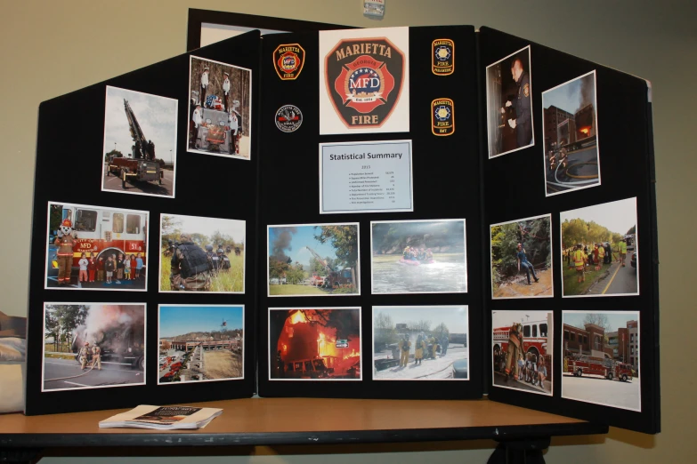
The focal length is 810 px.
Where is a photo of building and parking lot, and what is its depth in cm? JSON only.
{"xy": [602, 358], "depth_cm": 191.8}
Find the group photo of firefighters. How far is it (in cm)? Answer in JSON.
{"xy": [219, 108], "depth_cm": 227.4}
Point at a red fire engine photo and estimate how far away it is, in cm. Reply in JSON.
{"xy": [96, 248], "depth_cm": 206.3}
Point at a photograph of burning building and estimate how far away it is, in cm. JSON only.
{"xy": [571, 135], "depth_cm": 203.9}
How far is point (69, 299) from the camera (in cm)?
202.3
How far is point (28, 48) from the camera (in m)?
2.58
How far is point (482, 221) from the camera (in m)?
2.27
